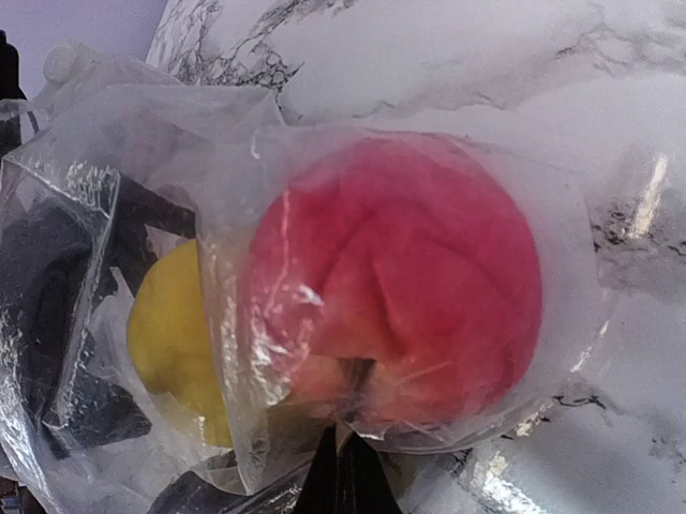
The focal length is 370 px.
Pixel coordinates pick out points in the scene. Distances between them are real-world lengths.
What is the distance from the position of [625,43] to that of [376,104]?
0.097m

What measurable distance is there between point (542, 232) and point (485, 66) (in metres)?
0.059

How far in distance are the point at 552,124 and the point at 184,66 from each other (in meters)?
0.365

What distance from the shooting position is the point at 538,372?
90 mm

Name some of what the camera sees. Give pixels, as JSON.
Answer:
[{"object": "red fruit", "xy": [407, 278]}]

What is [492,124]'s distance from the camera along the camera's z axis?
10.5 cm

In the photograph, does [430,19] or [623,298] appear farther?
[430,19]

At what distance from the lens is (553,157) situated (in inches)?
3.57

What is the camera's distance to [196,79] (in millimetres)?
299

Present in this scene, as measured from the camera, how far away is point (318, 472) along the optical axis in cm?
6.9

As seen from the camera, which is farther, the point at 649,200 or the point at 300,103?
the point at 300,103

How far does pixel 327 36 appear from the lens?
0.166 m

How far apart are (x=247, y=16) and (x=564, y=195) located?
261mm

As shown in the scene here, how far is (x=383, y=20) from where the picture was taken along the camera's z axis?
140 millimetres

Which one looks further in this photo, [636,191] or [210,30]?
[210,30]

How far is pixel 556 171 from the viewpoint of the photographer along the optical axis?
0.295 feet

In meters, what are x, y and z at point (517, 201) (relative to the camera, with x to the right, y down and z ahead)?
(0.054, -0.015, 0.099)

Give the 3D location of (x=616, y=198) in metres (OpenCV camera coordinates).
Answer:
(0.074, -0.015, 0.077)
